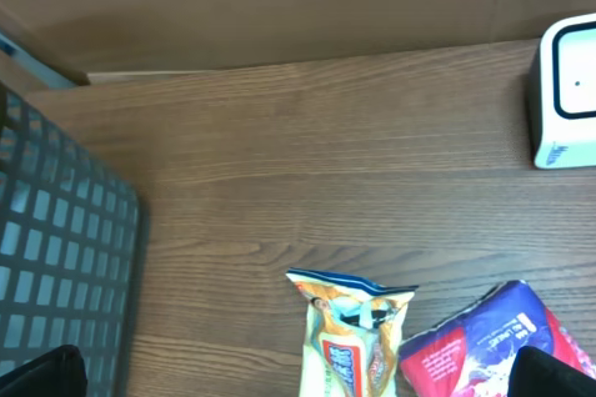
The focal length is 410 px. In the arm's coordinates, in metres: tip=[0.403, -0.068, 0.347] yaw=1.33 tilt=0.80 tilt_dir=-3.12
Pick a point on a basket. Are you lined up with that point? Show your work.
Basket: at (18, 220)
Spot straight below the gripper: (370, 359)
Offset right in the image: about -0.271 m
Offset up in the image: about 0.106 m
Image right, in the arm's axes = (cos(yaw), sin(yaw)) = (cos(1.33), sin(1.33)) = (0.238, 0.971)
Image up, in the arm's axes = (-sin(yaw), cos(yaw)) = (-0.971, 0.238)
Move = offset right * image right + offset up * image up = -0.271 * (0.238, 0.971) + 0.106 * (-0.971, 0.238) = (-0.167, -0.238) m
New position = tip + move = (0.403, -0.068) + (-0.167, -0.238) = (0.236, -0.306) m
Length of the move = sqrt((-0.167)^2 + (-0.238)^2) = 0.291 m
Lined up (within 0.02 m)? 0.291 >= 0.02, so no
